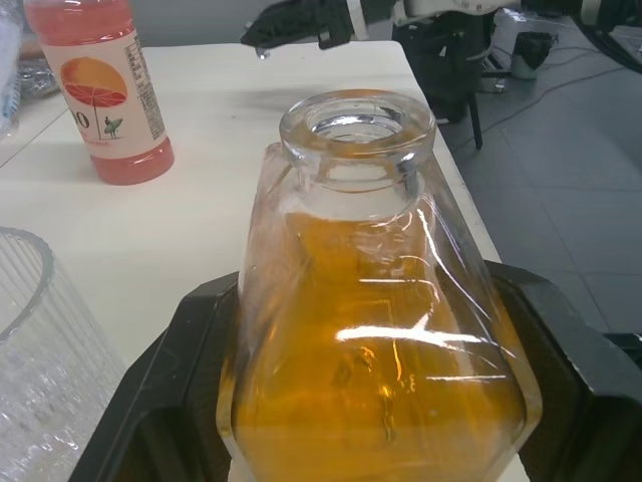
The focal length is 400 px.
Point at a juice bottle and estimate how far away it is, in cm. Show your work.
Location: (90, 42)
Opposite edges: (65, 96), (148, 72)
Size in pixels = sqrt((148 - 65)^2 + (96 - 72)^2) = 86 px
Physical size ≈ 5.9 cm
Distance from the camera = focal length * physical size / size in pixels = 400 * 5.9 / 86 = 27.4 cm
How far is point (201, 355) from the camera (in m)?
0.065
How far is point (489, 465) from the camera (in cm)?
6.8
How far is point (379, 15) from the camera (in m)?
0.340
